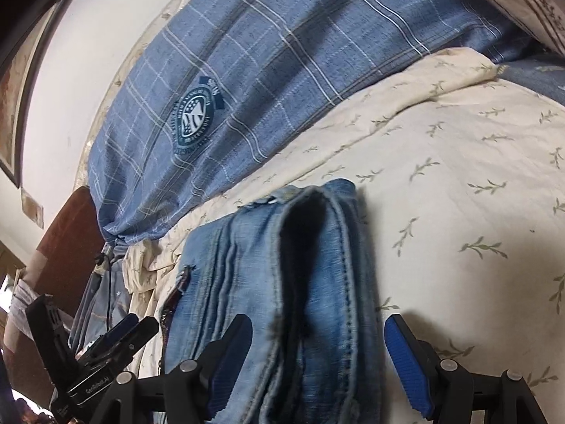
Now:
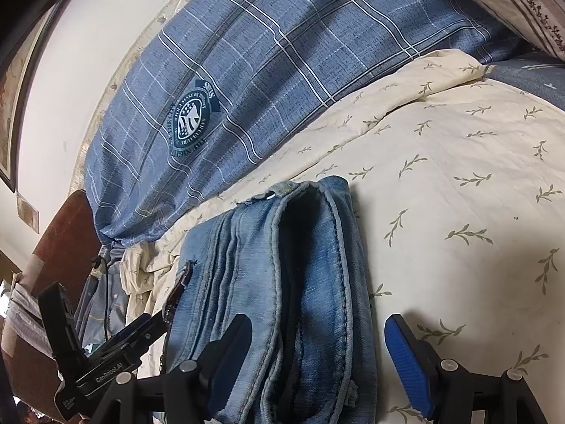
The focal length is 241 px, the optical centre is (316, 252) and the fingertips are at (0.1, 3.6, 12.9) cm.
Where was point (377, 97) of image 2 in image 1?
[386, 96]
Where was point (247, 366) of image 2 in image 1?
[246, 378]
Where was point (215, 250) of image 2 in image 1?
[214, 256]
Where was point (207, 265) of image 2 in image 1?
[206, 271]
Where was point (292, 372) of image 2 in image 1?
[292, 386]
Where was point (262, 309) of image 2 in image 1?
[263, 321]
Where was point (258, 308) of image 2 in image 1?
[258, 320]
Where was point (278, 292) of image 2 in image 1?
[279, 304]
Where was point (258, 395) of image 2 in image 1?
[257, 410]
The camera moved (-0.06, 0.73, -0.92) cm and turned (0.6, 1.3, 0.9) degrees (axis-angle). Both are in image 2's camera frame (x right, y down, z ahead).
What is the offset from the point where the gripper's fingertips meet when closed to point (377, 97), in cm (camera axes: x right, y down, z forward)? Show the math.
Same point in image 1: (386, 96)
Lens distortion: too large to triangulate
Depth ≈ 24.3 cm
Right of the camera ≈ 7.5 cm
Down from the camera ≈ -18.9 cm
Offset = (right, down, depth) − fingertips = (7.5, -18.9, 24.3) − (0.1, 3.6, 12.9) = (7.4, -22.5, 11.4) cm
Would the fingertips close on that exact spot? no
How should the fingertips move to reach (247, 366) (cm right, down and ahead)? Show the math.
Same point in image 1: (246, 378)
Lens distortion: too large to triangulate
Depth ≈ 12.9 cm
Right of the camera ≈ -4.1 cm
Down from the camera ≈ 6.8 cm
Offset = (right, down, depth) − fingertips = (-4.1, 6.8, 12.9) − (0.1, 3.6, 12.9) = (-4.2, 3.2, 0.0) cm
Would the fingertips close on that exact spot? no
